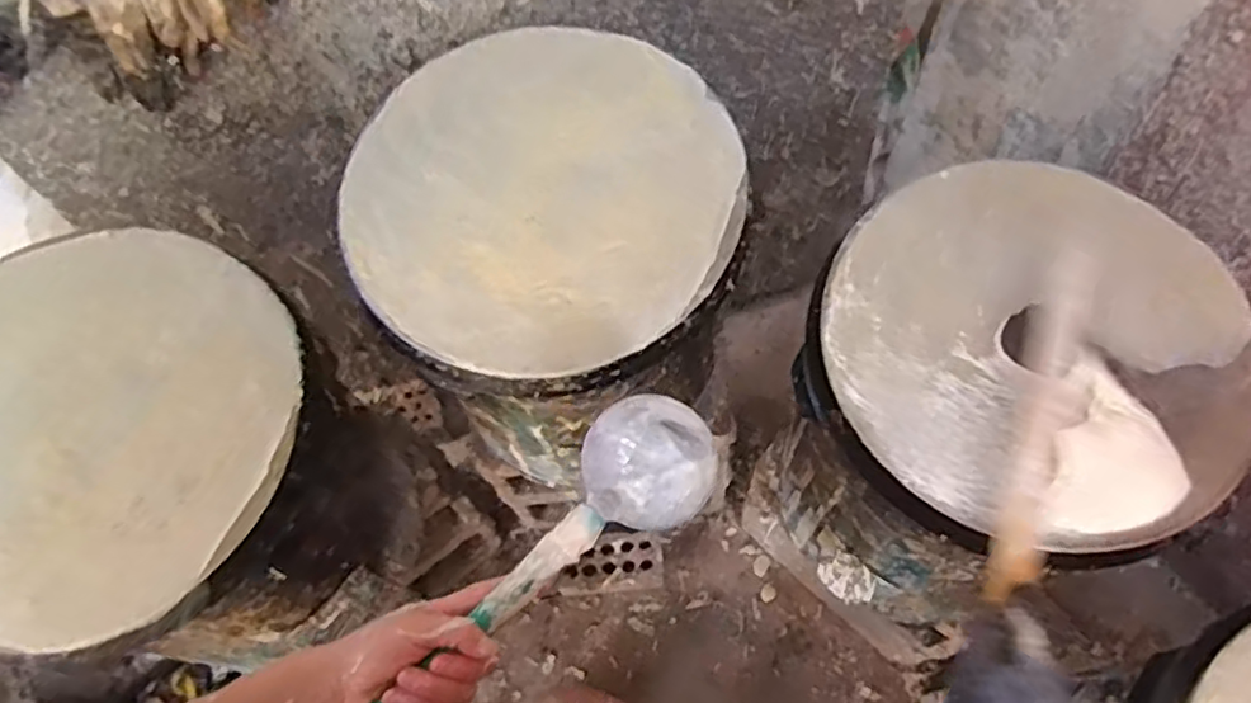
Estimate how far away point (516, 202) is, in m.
0.756
